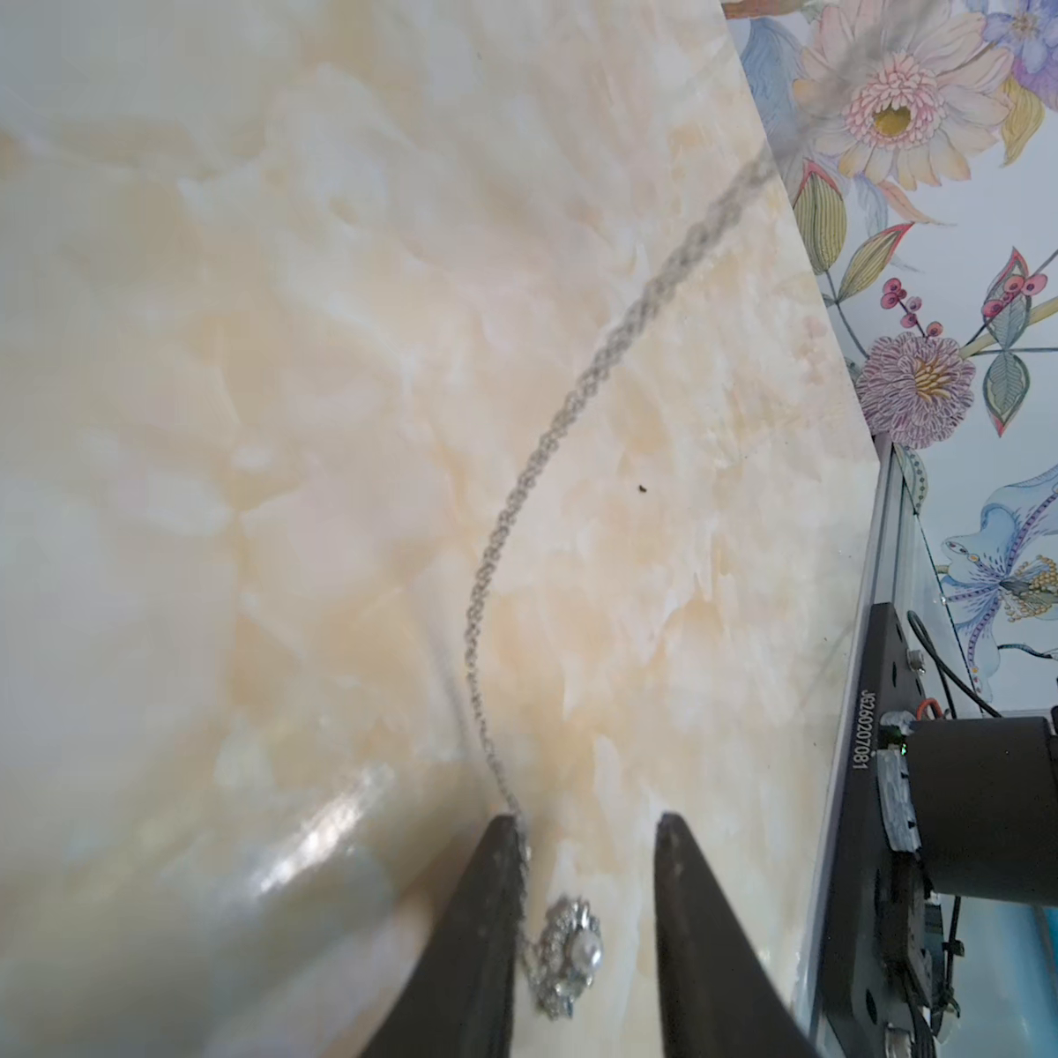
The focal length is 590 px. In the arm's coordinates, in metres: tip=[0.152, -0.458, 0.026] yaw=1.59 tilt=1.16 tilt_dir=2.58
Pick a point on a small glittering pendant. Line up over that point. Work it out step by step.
Small glittering pendant: at (571, 942)
Going straight down, the gripper lands at: (523, 845)
Gap right in the image ≈ 0.013 m
Gap up in the image ≈ -0.015 m
Image right, in the arm's axes = (cos(yaw), sin(yaw)) = (cos(1.59), sin(1.59)) = (-0.019, 1.000)
Image up, in the arm's axes = (-sin(yaw), cos(yaw)) = (-1.000, -0.019)
Move = gap right · image right + gap up · image up = 0.013 · (-0.019, 1.000) + (-0.015) · (-1.000, -0.019) = (0.015, 0.013) m
New position = tip + move = (0.152, -0.458) + (0.015, 0.013) = (0.167, -0.445) m
Distance to move = √(0.015² + 0.013²) = 0.01985 m
Lined up to begin with (within 0.02 m)? 0.01985 < 0.02, so yes
